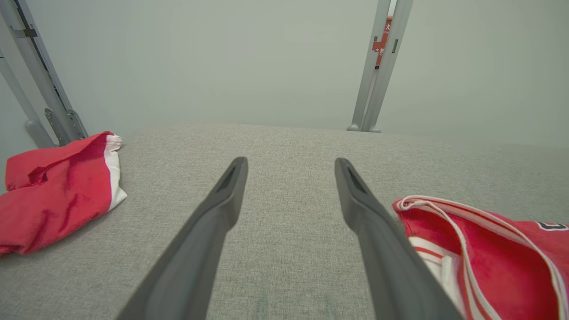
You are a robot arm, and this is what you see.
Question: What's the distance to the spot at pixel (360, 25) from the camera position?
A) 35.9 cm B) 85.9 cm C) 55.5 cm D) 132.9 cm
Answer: C)

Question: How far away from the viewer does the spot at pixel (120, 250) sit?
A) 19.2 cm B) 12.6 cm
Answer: A)

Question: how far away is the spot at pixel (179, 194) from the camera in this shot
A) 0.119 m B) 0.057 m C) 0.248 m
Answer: C)

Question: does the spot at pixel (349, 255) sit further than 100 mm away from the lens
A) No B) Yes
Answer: B)

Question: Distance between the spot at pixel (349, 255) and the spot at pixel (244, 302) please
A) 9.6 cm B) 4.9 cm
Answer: A)

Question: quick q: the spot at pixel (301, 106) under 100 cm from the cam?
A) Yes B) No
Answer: A)

